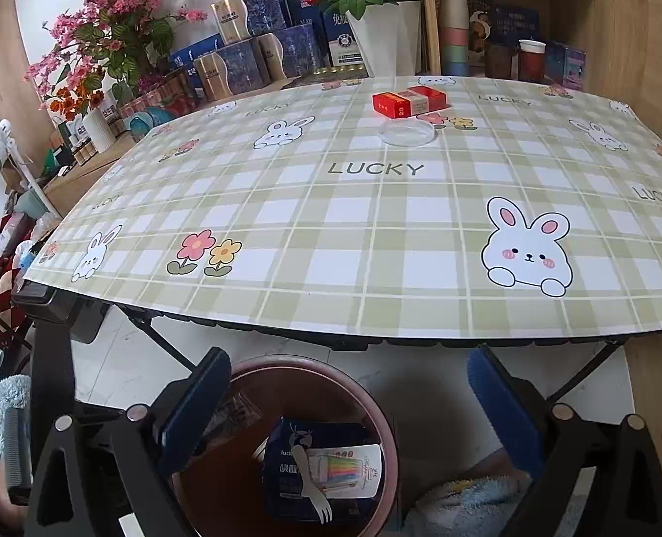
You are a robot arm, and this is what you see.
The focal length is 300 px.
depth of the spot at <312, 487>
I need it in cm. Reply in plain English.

The camera sees the spot at <312, 487> at a depth of 29.9 centimeters.

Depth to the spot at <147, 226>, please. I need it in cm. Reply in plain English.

In camera coordinates, the spot at <147, 226> has a depth of 31.1 centimeters.

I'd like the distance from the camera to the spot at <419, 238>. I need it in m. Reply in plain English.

Measured from the camera, the spot at <419, 238> is 0.209 meters away.

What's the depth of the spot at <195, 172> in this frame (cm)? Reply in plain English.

The distance between the lens and the spot at <195, 172> is 37.1 centimeters.

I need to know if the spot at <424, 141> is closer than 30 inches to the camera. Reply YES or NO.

YES

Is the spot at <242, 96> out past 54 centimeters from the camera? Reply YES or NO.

YES

